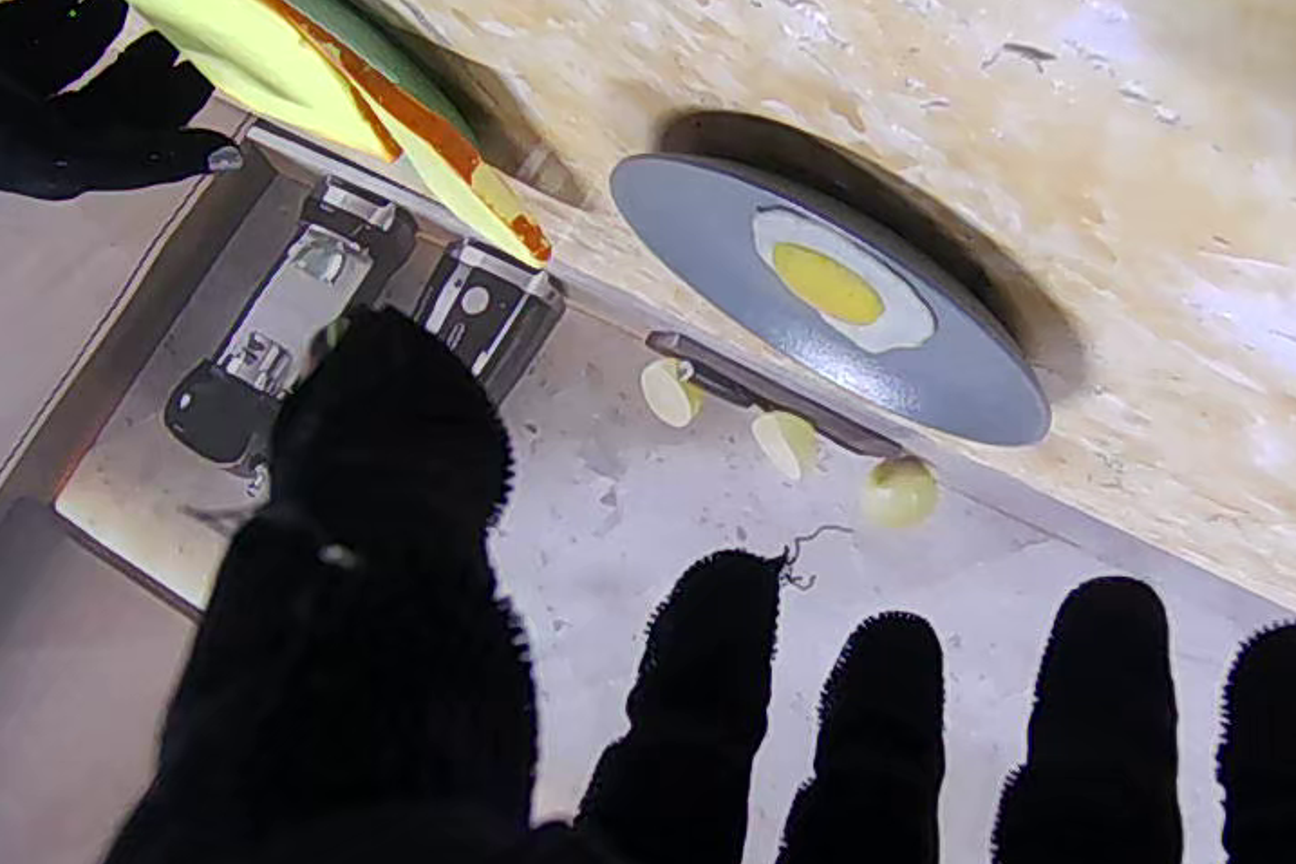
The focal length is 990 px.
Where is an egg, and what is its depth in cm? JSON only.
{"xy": [835, 279], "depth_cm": 35.5}
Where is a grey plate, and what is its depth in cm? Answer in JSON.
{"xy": [899, 382], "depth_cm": 41.5}
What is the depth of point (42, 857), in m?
0.64
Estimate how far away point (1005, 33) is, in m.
0.19
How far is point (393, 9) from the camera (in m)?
0.37
